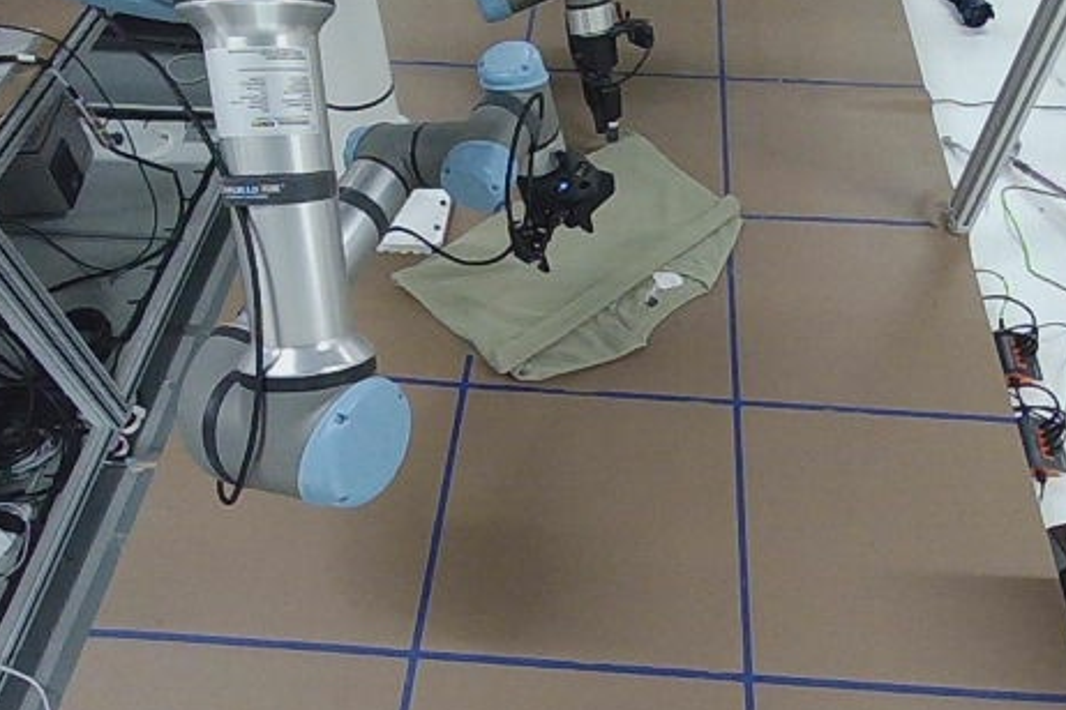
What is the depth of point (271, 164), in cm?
64.8
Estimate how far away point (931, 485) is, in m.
1.158
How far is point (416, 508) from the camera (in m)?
1.136
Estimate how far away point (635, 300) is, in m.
1.360
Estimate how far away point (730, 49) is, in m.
1.764
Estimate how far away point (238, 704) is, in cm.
98.7
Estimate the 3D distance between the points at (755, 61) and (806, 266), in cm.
57.9
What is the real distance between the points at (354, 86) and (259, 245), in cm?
67.3
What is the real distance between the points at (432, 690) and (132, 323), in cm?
171.4
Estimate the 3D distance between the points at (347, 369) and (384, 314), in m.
0.639
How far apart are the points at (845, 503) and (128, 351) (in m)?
1.868
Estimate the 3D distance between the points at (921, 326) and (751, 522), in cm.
46.0
